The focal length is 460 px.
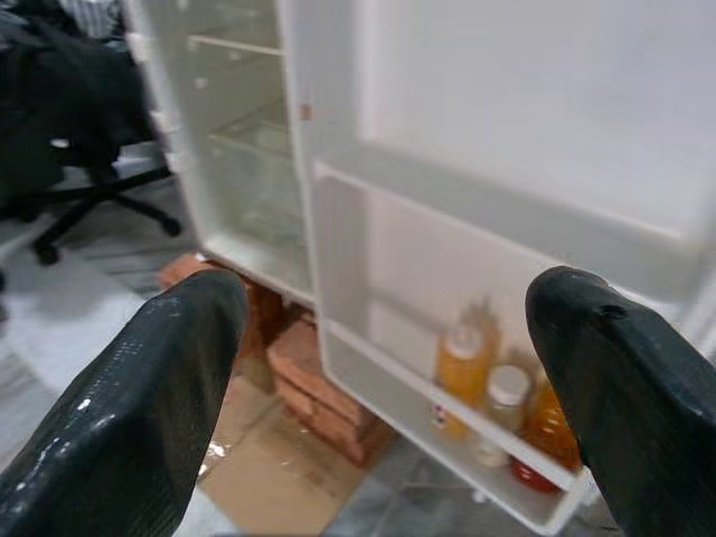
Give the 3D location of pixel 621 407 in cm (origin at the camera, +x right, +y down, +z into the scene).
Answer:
(3.9, 2.1, 6.7)

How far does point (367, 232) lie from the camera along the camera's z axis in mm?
549

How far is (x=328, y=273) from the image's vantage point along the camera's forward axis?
0.548m

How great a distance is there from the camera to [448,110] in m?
0.379

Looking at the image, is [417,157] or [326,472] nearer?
[417,157]

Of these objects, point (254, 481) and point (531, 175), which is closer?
point (531, 175)

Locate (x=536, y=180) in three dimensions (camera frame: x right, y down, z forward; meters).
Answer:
(0.137, -0.068, 0.353)

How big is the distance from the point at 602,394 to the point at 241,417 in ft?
3.078

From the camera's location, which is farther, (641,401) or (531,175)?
(531,175)

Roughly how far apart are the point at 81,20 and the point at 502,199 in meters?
1.308

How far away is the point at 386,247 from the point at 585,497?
320 millimetres

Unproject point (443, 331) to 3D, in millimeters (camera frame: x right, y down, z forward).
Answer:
(101, 77, 553)

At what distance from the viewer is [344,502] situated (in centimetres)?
80.3

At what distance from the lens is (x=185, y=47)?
74.3 cm

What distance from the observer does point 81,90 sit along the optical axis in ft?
3.474

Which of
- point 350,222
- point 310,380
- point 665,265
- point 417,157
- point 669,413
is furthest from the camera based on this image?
point 310,380

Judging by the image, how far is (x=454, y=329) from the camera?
515mm

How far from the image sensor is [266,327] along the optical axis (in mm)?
1029

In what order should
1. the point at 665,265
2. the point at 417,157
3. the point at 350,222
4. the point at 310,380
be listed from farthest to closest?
the point at 310,380 → the point at 350,222 → the point at 417,157 → the point at 665,265

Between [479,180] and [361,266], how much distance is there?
0.774 feet

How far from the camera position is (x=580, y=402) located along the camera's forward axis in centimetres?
8.0

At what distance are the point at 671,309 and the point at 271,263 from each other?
748 mm

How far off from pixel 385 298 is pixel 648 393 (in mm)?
538
